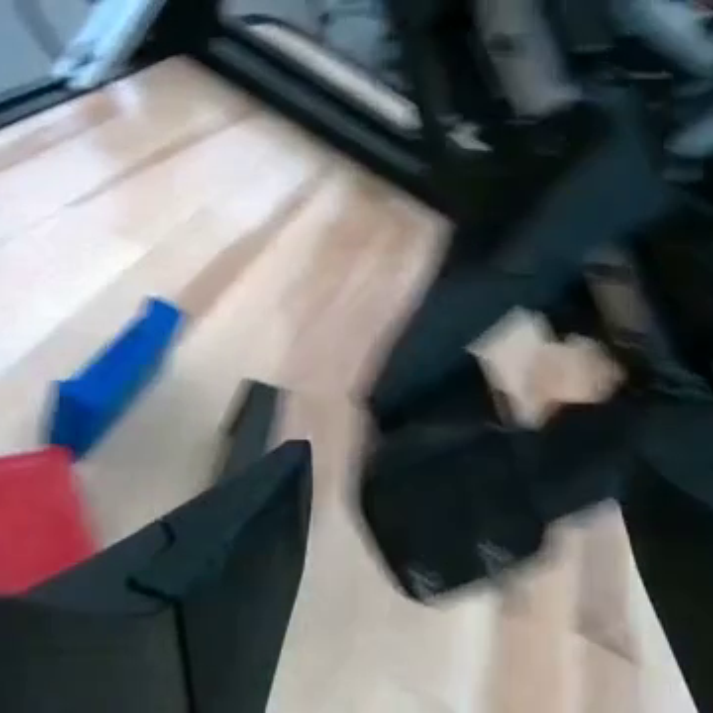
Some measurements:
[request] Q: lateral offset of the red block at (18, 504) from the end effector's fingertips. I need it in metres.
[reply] 0.133 metres left.
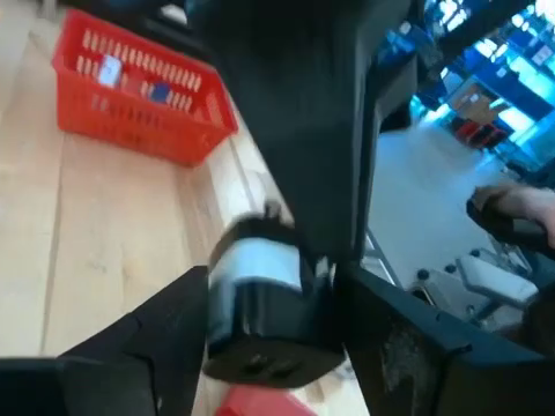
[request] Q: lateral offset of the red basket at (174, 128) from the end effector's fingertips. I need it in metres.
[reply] 0.067 metres left.
